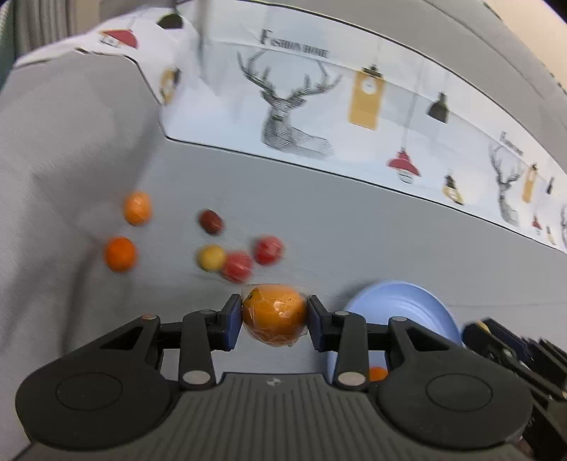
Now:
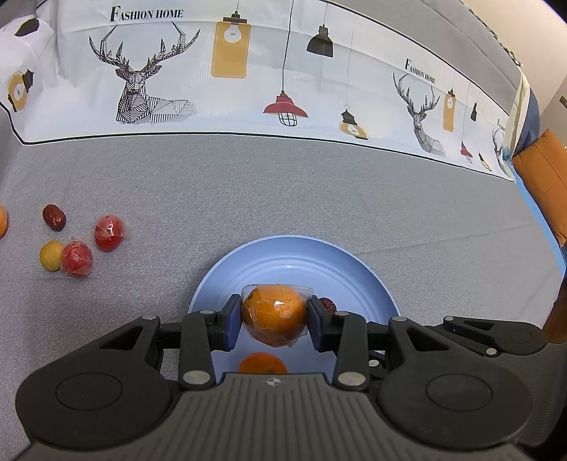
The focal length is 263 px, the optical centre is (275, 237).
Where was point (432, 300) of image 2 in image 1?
hidden
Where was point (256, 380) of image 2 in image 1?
on the gripper
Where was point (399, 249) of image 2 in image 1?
[473, 307]
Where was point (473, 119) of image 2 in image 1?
[548, 193]
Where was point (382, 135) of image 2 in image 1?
[473, 202]
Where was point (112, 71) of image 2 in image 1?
[257, 91]
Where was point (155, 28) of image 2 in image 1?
[301, 61]
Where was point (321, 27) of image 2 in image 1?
[442, 94]
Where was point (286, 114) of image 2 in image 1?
[404, 171]
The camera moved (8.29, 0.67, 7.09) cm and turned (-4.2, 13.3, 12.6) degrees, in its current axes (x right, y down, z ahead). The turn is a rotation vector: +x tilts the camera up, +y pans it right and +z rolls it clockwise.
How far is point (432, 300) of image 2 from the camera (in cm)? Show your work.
Match in image 1: hidden, so can't triangulate
Estimated depth ≈ 28.9 cm
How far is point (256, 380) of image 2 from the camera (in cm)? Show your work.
Match in image 1: it moves with the camera, so can't triangulate
Estimated depth ≈ 6.0 cm
